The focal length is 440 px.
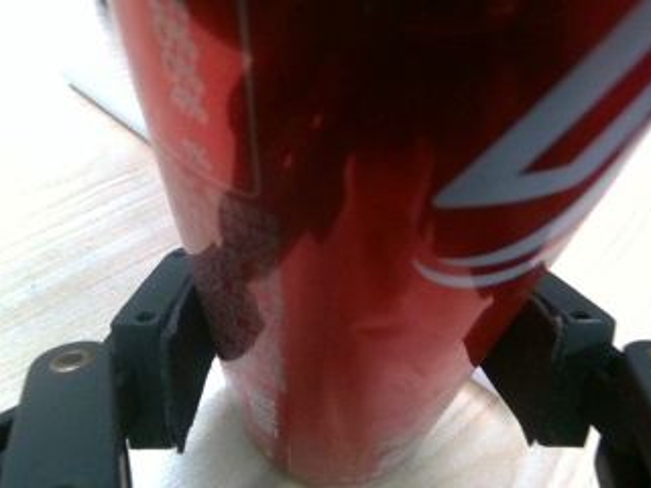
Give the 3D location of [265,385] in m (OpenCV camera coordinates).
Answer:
(-0.010, 0.024, 0.074)

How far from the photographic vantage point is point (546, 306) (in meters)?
0.078

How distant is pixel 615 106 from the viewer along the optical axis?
4.0cm

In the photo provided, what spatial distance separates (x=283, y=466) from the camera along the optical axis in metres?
0.094

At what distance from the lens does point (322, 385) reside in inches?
2.65

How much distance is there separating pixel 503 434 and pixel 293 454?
0.079 metres

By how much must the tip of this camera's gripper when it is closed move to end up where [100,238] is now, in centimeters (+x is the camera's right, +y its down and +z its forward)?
(-8.5, -0.9, 4.2)

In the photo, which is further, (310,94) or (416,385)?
(416,385)

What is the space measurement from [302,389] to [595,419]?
47 millimetres

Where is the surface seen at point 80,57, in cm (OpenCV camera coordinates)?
(-12.9, -9.8, 22.3)

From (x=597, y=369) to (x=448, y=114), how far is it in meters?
0.058

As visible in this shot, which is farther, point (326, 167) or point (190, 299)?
point (190, 299)

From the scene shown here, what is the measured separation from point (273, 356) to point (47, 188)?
0.147 m

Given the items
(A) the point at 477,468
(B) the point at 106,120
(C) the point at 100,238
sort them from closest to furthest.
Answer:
1. (A) the point at 477,468
2. (C) the point at 100,238
3. (B) the point at 106,120

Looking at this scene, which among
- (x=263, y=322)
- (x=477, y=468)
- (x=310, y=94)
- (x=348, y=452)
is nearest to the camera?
(x=310, y=94)

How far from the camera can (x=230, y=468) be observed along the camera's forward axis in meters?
0.117

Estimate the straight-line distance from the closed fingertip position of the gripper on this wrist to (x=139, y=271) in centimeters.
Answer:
7.7

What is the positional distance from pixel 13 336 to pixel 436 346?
12.9 cm

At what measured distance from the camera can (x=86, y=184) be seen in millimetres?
171

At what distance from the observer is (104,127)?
193 mm

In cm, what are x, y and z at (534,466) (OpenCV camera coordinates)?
(6.1, 6.5, 13.2)

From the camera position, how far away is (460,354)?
6.9 centimetres

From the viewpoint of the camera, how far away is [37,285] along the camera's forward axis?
0.140 metres

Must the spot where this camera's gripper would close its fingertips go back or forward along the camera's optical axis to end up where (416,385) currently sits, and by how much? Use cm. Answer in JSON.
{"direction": "back", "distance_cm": 4.4}

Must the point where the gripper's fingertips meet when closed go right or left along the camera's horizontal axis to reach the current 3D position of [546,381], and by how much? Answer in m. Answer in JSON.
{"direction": "right", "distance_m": 0.034}

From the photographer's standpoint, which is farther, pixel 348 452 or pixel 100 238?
pixel 100 238

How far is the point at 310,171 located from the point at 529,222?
0.082 ft
